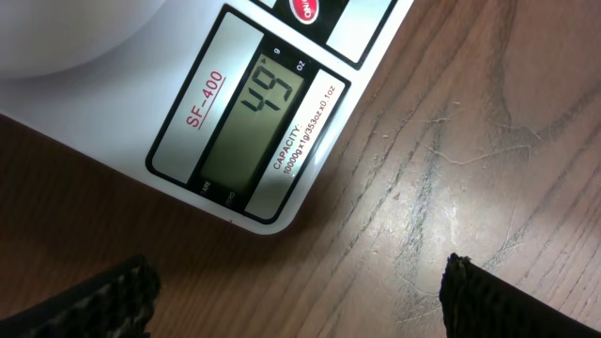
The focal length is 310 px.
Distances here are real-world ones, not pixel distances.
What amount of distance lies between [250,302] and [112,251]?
0.229 feet

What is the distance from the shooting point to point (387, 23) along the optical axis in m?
0.12

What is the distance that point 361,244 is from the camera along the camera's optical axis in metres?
0.15

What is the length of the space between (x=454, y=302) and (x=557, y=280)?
4.60 inches

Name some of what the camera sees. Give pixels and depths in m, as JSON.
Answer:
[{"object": "grey LCD display", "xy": [254, 122], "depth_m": 0.122}]

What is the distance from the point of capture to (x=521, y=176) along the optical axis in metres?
0.15

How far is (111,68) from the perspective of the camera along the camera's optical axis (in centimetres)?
10.9

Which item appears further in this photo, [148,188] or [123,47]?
[148,188]

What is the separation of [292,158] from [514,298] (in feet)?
0.28

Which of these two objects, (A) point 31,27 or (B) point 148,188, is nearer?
(A) point 31,27

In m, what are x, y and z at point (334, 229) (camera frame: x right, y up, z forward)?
(0.016, -0.029, 0.150)

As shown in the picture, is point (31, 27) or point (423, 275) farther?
point (423, 275)

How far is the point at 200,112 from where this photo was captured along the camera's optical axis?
0.385ft

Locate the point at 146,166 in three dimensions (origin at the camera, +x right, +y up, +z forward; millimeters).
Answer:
(-60, 1, 117)

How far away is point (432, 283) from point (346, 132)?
3.57 inches

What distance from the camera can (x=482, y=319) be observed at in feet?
0.26

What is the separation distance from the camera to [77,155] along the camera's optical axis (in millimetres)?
135

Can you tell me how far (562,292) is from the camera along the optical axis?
0.17m
